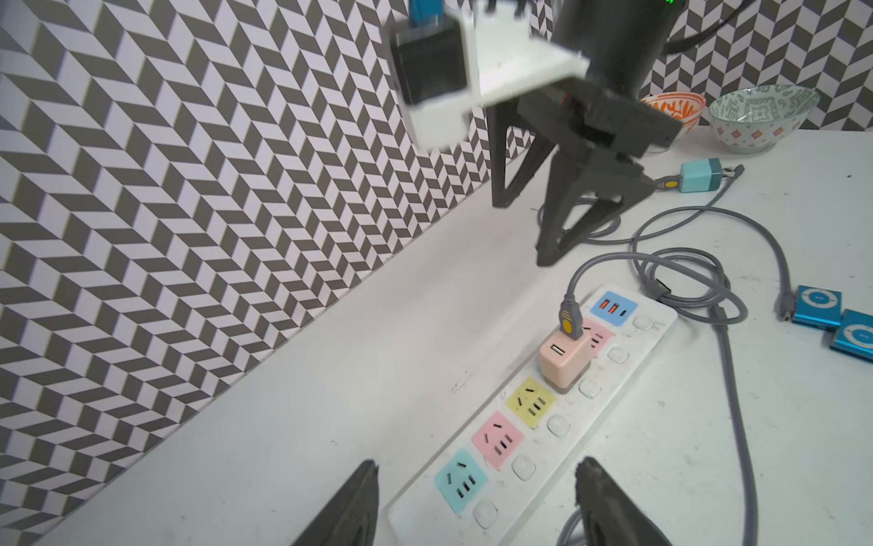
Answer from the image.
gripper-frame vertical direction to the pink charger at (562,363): down
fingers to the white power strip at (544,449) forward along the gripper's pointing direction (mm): 115
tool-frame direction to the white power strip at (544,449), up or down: down
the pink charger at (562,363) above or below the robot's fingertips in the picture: above
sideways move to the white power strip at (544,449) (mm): 68 right
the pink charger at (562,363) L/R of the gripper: right
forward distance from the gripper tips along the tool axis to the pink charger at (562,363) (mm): 145
